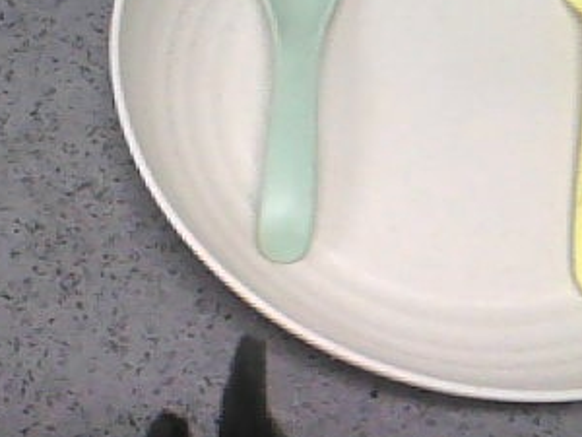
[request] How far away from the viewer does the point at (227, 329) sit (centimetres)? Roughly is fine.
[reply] Around 28 cm.
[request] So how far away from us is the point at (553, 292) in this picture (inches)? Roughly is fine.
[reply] Around 12 in.
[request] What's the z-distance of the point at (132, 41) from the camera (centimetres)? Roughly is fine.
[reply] Around 30 cm.
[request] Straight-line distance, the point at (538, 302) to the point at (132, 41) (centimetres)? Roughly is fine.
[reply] Around 15 cm.
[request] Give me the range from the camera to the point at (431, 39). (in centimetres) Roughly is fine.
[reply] Around 34 cm.
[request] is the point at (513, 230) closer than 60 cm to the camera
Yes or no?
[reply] Yes.
